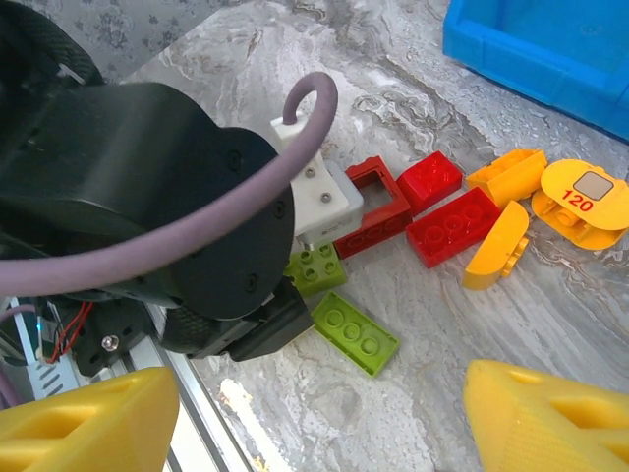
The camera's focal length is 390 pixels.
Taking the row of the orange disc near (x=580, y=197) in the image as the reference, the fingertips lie below it.
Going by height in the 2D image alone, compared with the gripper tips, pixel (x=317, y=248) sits higher.
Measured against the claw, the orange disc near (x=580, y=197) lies right.
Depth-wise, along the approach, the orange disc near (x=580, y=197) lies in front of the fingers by 17.2 cm.
